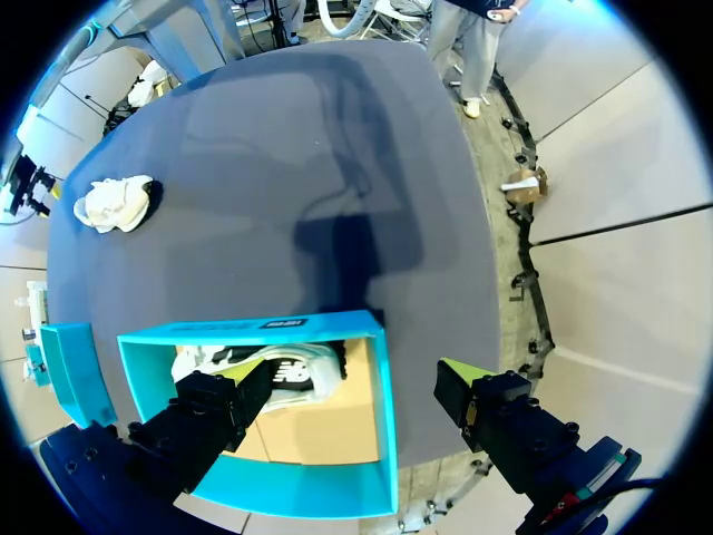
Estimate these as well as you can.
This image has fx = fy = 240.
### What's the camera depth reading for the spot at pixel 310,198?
It's roughly 35.7 cm from the lens.

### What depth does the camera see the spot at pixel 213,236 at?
Looks like 34.8 cm.

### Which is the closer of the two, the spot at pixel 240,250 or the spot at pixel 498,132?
The spot at pixel 240,250 is nearer the lens.

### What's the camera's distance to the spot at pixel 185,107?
Its depth is about 35.6 cm.

